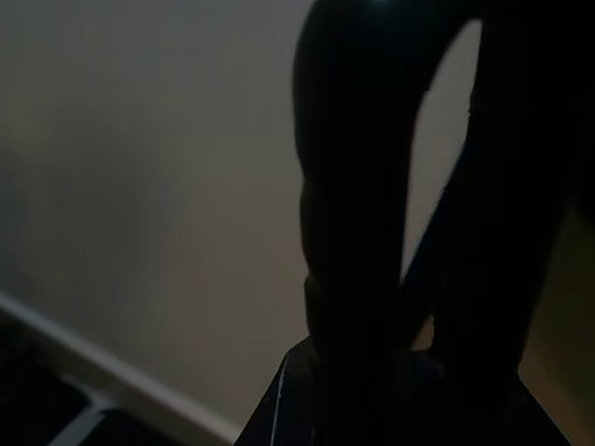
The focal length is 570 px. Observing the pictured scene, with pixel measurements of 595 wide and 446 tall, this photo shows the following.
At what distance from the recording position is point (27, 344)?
2.585 feet

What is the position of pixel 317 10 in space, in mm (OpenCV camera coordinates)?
(2, -22, 60)

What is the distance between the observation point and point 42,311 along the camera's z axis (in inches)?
29.46

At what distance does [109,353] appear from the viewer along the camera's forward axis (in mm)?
729

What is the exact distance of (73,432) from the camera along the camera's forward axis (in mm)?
752

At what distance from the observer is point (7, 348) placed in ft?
2.503

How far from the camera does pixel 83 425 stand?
0.760 metres

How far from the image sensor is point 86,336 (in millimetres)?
730

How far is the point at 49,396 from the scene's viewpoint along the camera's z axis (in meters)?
0.780

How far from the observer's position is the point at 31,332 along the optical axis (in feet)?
2.547
